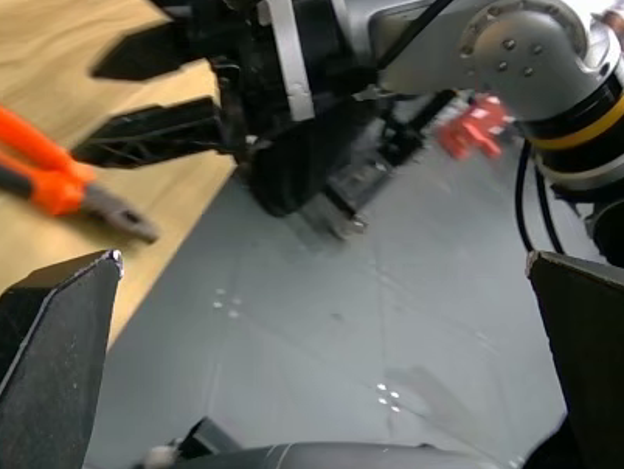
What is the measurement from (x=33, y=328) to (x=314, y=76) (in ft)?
0.780

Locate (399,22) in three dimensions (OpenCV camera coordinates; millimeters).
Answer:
(39, -96, 280)

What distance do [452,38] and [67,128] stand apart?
0.250 metres

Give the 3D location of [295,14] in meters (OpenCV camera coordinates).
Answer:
(-0.008, -0.102, 0.283)

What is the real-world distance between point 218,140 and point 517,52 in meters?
0.142

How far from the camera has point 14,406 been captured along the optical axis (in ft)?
0.208

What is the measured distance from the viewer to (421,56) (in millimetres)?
288

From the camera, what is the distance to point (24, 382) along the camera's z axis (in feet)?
0.215

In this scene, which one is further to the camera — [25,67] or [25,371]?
[25,67]

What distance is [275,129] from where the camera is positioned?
30.3cm

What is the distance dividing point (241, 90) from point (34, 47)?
227 millimetres

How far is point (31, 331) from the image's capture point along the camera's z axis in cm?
6.9

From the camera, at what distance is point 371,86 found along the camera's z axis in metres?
0.304

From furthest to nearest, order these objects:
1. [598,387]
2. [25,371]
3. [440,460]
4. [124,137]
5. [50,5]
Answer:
[50,5] > [440,460] > [124,137] > [598,387] > [25,371]

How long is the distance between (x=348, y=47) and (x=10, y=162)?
0.628 ft

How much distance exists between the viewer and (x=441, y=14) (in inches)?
10.81

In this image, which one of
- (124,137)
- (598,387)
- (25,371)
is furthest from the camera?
(124,137)

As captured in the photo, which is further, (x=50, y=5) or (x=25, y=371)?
(x=50, y=5)

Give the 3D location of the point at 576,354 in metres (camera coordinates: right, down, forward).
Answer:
(0.040, 0.018, 0.094)

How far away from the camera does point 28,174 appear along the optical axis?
327mm

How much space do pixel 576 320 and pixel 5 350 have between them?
7.9 centimetres

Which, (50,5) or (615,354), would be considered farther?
(50,5)

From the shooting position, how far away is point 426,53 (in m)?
0.287
